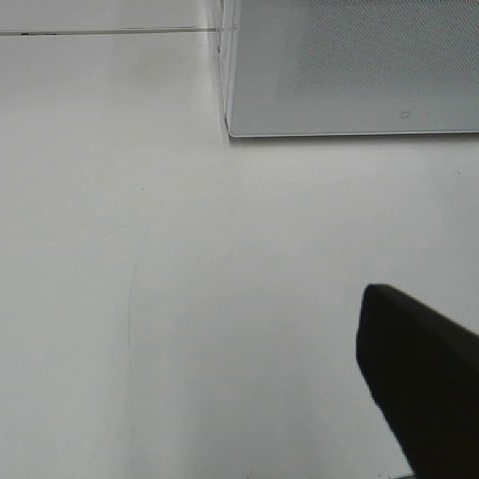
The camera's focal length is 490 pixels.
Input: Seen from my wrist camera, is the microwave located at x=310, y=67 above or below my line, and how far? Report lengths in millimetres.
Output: 39 millimeters up.
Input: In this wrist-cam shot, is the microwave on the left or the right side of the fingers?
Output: Right.
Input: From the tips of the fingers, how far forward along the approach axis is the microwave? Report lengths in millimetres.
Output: 386 millimeters.
